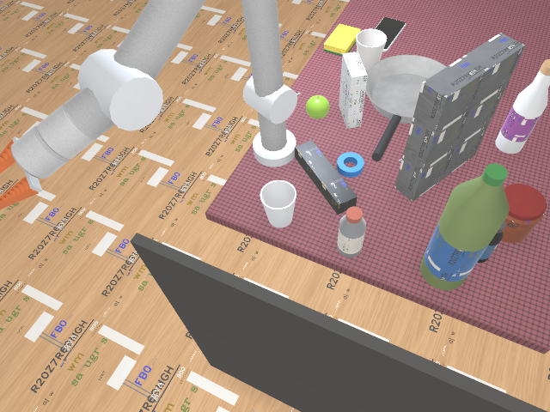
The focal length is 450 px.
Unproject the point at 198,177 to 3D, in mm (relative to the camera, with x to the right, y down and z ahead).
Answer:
(-328, -123, 1905)

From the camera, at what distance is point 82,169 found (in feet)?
6.467

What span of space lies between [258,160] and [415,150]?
14.66 inches

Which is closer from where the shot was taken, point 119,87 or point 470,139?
point 119,87

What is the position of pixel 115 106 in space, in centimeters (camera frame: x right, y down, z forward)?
(-20.6, -12.9, 57.7)

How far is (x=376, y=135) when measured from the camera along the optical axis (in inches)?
43.65

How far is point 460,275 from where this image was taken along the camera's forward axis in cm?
81.2

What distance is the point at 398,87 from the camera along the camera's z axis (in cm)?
119.5

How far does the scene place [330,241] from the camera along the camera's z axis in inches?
37.18

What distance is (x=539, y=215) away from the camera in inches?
33.09

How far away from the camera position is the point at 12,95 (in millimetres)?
2290

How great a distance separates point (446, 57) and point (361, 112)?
373mm

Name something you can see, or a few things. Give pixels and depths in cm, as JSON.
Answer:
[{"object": "cup", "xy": [278, 199], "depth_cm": 97.4}, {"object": "bottle", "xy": [466, 228], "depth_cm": 69.5}, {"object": "pan", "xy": [397, 90], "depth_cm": 119.0}]

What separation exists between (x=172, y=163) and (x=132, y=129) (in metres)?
1.366

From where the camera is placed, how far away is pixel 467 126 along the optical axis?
2.924 ft

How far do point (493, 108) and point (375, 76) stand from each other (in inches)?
14.37

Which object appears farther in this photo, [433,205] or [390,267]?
[433,205]

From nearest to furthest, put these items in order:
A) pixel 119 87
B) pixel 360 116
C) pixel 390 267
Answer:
pixel 119 87
pixel 390 267
pixel 360 116
